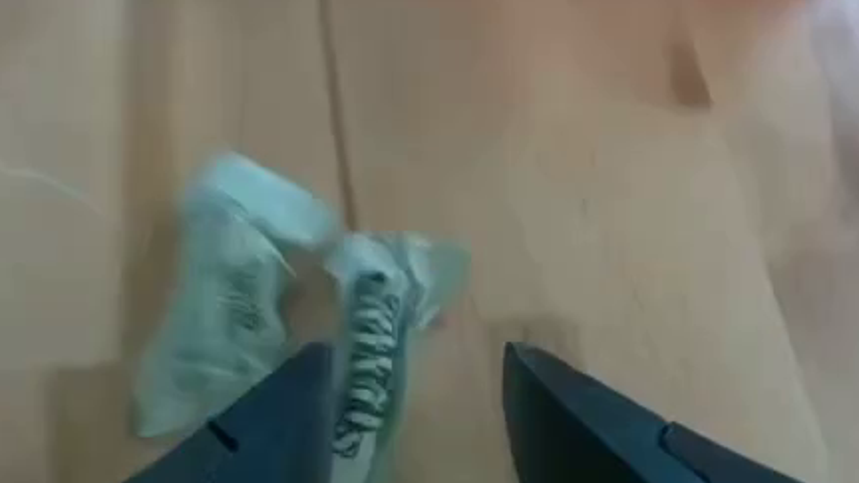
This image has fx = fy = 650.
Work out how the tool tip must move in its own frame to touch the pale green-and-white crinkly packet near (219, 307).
Left: 3.8cm, then up: 0.8cm, then forward: 1.1cm
